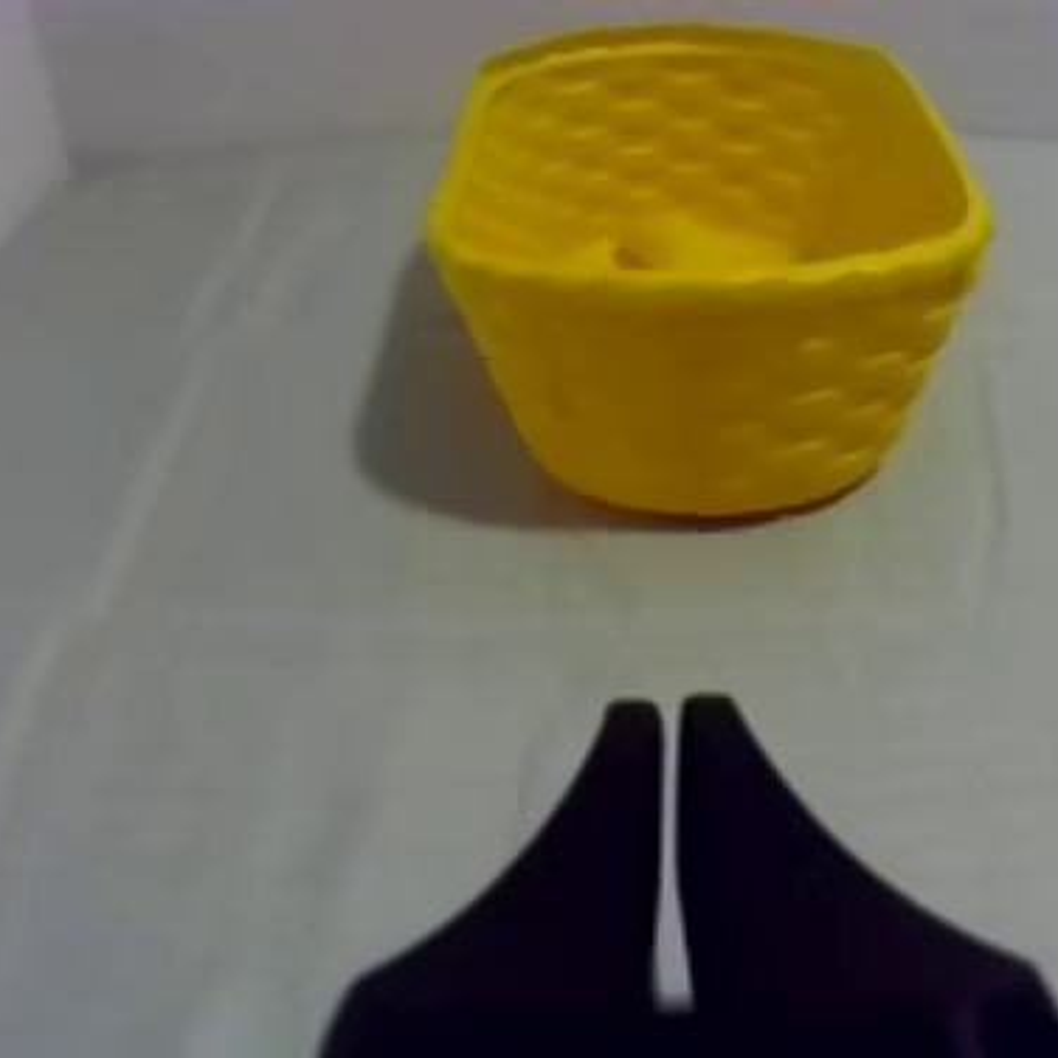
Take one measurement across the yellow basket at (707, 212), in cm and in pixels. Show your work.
Real size ≈ 16.3 cm
Edges: (443, 270), (972, 270)
Size in pixels = 972 - 443 = 529 px
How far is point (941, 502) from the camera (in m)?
0.40
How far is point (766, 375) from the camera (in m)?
0.33
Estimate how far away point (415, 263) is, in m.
0.53
